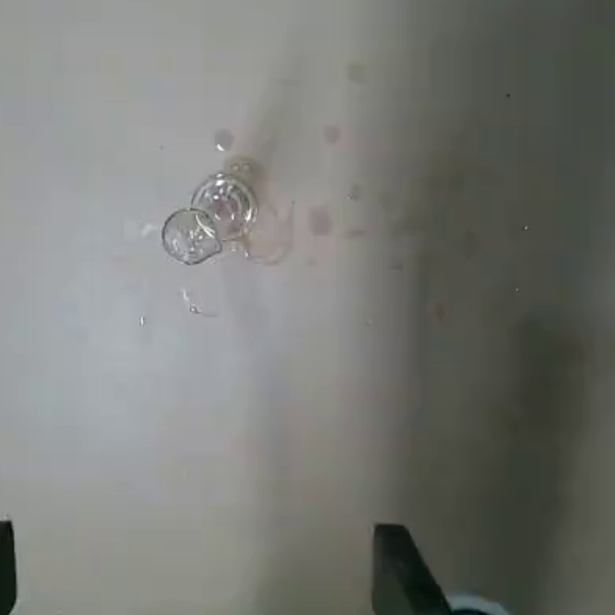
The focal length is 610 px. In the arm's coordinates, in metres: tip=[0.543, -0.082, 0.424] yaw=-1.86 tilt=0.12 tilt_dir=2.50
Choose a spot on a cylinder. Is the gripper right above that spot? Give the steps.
Cylinder: pixel (206, 225)
Where the gripper would land: (248, 280)
Offset right in the picture ~ -0.038 m
Offset up in the picture ~ 0.052 m
Picture right, in the arm's axes = (cos(yaw), sin(yaw)) = (cos(-1.86), sin(-1.86)) = (-0.285, -0.958)
Picture up, in the arm's axes = (-sin(yaw), cos(yaw)) = (0.958, -0.285)
Move = offset right * picture right + offset up * picture up = -0.038 * (-0.285, -0.958) + 0.052 * (0.958, -0.285) = (0.061, 0.022) m
Goal = tip + move = (0.543, -0.082) + (0.061, 0.022) = (0.604, -0.060) m
Length of the move = sqrt(0.061**2 + 0.022**2) = 0.065 m
Lined up (within 0.02 m)? 0.065 >= 0.02, so no
